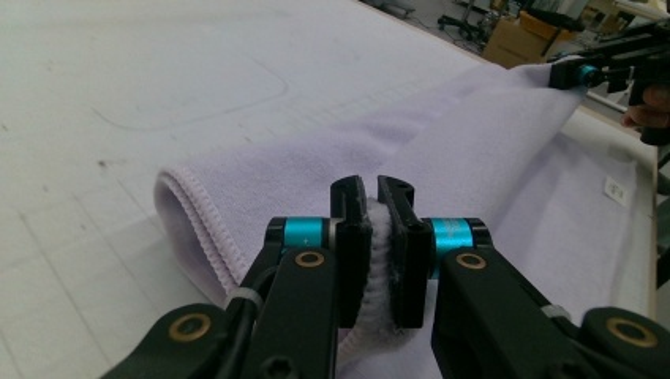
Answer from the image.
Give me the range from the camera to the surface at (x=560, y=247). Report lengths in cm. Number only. 21.8
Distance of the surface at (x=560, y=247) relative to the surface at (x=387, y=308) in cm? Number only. 18.4
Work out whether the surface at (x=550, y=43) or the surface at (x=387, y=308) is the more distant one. surface at (x=550, y=43)
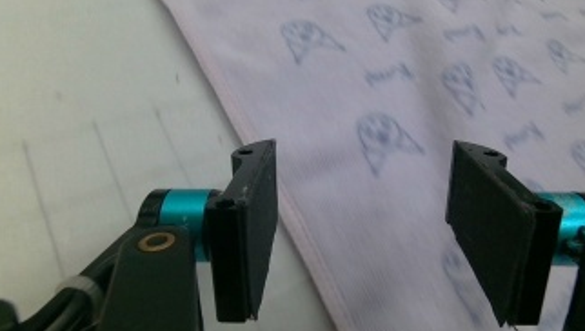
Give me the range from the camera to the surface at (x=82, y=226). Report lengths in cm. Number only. 11.7
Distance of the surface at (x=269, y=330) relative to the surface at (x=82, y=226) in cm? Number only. 6.0
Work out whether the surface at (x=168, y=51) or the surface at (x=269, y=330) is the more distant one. surface at (x=168, y=51)
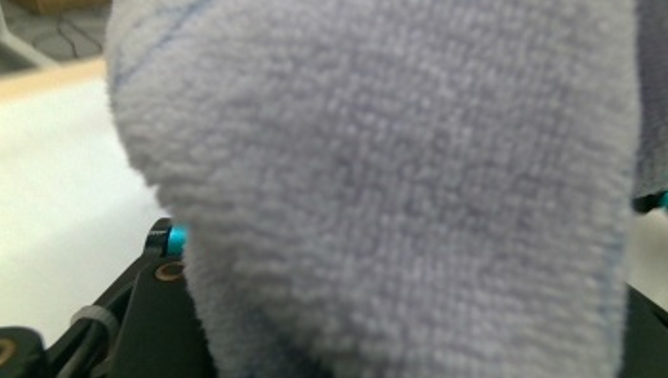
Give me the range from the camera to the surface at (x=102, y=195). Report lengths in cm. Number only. 24.6
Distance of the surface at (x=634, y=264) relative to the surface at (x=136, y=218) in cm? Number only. 34.1
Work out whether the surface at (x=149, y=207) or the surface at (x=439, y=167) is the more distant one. surface at (x=149, y=207)
